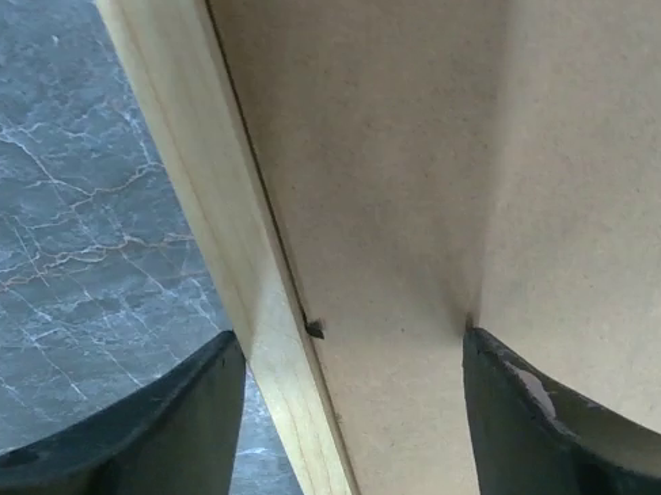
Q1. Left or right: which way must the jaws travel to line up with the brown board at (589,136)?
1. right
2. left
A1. 1

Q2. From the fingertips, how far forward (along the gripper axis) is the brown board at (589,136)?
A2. 0.5 in

